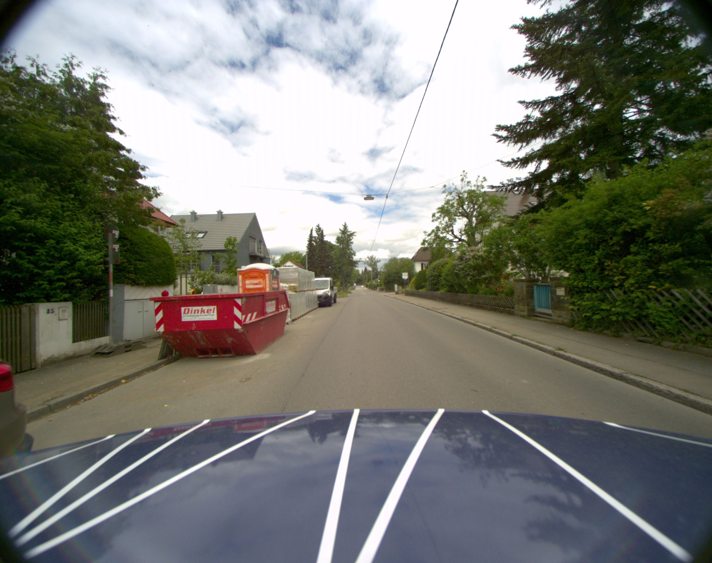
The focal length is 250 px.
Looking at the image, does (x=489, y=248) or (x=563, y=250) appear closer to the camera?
(x=563, y=250)

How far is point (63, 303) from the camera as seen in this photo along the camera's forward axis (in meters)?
4.92

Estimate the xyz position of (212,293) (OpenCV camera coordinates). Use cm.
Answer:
(-583, 37, 1006)

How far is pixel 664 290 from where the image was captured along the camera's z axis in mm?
4897

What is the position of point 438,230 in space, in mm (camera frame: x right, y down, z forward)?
(7555, -5009, 23256)

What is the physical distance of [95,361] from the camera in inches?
210

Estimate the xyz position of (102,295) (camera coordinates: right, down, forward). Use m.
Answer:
(-5.91, 0.27, 5.81)

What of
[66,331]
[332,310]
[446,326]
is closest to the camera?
[66,331]

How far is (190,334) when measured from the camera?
482 centimetres

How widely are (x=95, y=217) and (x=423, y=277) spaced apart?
25340mm

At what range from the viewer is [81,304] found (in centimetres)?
544

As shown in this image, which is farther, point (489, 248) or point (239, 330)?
point (489, 248)

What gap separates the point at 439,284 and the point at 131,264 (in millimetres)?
18712

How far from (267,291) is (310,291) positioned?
693cm

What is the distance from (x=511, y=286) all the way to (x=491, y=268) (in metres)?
3.56

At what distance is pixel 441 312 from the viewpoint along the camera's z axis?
499 inches

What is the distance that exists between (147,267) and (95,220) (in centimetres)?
150

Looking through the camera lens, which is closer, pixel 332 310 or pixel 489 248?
pixel 489 248

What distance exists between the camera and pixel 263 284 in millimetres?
8293

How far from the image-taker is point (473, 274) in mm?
13398

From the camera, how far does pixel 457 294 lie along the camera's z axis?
1712 cm

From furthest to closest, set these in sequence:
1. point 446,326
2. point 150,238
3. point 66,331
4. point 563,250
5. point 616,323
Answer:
1. point 446,326
2. point 150,238
3. point 563,250
4. point 616,323
5. point 66,331

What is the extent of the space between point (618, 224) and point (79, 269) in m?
11.3
